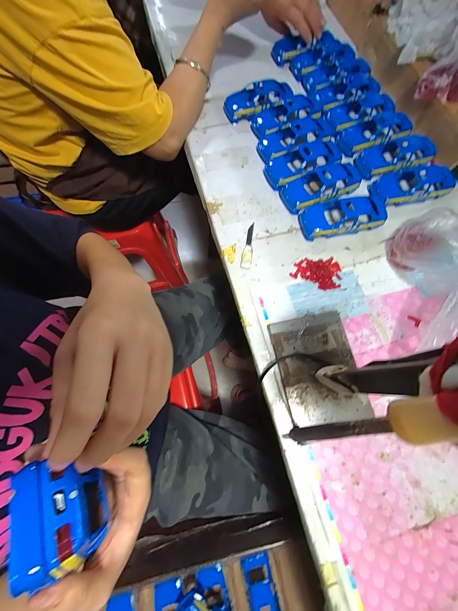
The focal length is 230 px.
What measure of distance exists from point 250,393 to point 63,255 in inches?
31.11

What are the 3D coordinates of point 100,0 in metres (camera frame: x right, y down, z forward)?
(-0.154, -0.365, 0.282)

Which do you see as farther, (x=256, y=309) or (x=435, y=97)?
(x=435, y=97)

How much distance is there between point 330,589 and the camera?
0.243 m

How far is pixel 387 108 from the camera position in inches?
15.95

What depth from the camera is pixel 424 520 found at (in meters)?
0.262

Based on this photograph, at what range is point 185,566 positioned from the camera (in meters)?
0.396

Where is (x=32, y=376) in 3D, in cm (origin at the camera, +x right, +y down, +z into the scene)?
(-15.7, 5.7, 18.8)

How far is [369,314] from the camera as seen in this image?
334 millimetres

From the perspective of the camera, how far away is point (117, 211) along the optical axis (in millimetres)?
580

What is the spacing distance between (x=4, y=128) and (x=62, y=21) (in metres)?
0.201

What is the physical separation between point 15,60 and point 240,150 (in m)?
0.318

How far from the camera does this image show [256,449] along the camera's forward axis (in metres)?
0.508

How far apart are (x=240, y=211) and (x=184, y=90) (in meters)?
0.221

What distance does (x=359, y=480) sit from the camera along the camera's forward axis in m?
0.273

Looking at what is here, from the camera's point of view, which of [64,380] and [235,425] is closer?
[64,380]

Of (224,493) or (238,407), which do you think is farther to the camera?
(238,407)

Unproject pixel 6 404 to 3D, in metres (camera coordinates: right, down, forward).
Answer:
(-0.168, 0.075, 0.177)

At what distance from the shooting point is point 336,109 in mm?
437

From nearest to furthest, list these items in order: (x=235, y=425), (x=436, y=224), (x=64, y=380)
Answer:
1. (x=64, y=380)
2. (x=436, y=224)
3. (x=235, y=425)

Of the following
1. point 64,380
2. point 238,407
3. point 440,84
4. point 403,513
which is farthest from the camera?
point 238,407

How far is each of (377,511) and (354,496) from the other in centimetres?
2.8

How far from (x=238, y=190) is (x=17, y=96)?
335 mm
